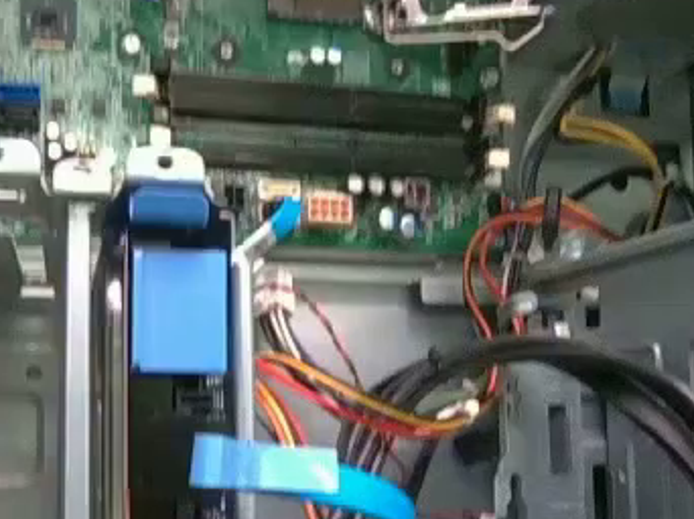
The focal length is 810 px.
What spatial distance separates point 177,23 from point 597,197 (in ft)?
0.70

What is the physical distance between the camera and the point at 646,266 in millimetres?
289

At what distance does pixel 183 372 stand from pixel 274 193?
16.8 cm

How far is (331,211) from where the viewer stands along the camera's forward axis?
13.21 inches

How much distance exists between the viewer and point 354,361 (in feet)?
1.15

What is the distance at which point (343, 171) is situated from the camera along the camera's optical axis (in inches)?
13.50

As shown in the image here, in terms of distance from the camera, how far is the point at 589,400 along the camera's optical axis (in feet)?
1.05

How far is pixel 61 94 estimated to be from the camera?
313mm

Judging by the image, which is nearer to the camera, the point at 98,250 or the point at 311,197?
the point at 98,250

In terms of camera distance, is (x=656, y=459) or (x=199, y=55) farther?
(x=199, y=55)

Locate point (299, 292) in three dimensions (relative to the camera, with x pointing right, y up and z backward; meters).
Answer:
(-0.021, -0.014, -0.342)

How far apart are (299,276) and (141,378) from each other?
177 millimetres

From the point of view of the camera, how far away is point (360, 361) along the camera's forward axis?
1.148 ft

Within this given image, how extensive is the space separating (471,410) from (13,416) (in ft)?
0.58

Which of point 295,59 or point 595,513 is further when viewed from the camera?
point 295,59

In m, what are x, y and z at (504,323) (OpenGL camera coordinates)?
(0.064, -0.027, -0.340)

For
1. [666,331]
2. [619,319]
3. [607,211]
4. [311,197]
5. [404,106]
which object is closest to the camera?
[666,331]

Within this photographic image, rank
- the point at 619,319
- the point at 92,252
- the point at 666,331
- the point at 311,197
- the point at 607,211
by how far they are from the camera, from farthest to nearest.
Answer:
the point at 607,211, the point at 311,197, the point at 619,319, the point at 666,331, the point at 92,252

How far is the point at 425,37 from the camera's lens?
14.53 inches

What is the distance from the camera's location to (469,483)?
1.186ft

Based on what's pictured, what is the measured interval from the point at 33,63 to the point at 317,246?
0.14 m

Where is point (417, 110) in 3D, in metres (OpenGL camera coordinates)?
(0.029, 0.064, -0.361)
